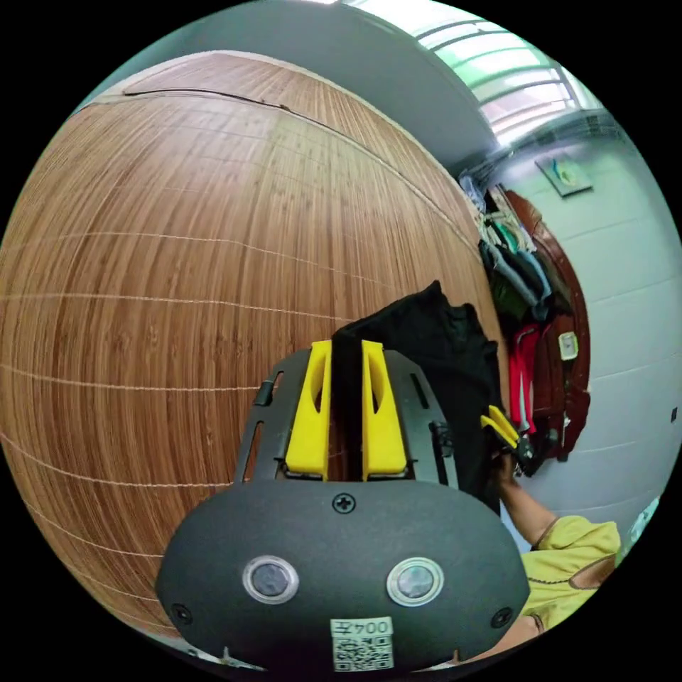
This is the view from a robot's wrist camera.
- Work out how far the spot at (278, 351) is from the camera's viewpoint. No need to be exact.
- The spot at (278, 351) sits about 22 centimeters away.
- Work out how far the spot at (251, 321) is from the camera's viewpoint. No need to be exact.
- The spot at (251, 321) sits about 20 centimeters away.
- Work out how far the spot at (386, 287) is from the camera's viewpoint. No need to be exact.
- The spot at (386, 287) sits about 36 centimeters away.
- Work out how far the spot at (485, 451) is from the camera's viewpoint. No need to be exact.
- The spot at (485, 451) sits about 56 centimeters away.
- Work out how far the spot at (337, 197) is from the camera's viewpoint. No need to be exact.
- The spot at (337, 197) sits about 32 centimeters away.
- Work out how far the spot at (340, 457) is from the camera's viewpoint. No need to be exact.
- The spot at (340, 457) sits about 23 centimeters away.
